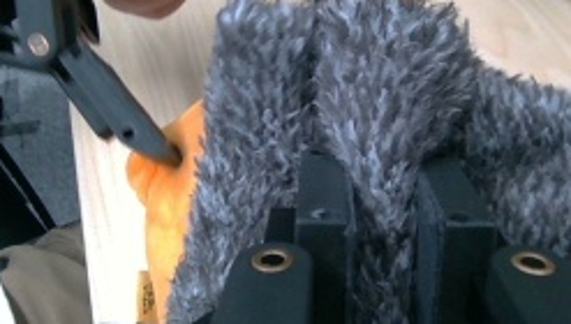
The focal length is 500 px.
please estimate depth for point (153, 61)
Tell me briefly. Seen from the camera, point (153, 61) lies at a depth of 0.322 meters.
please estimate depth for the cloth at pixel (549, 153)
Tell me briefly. Seen from the camera, the cloth at pixel (549, 153) lies at a depth of 0.085 meters.
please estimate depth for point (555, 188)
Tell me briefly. Seen from the camera, point (555, 188) lies at a depth of 0.084 meters.
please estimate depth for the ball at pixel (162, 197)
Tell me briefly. Seen from the camera, the ball at pixel (162, 197) lies at a depth of 0.156 meters.
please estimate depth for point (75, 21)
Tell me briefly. Seen from the camera, point (75, 21) lies at a depth of 0.150 meters.
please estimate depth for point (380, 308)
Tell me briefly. Seen from the camera, point (380, 308) lies at a depth of 0.082 meters.
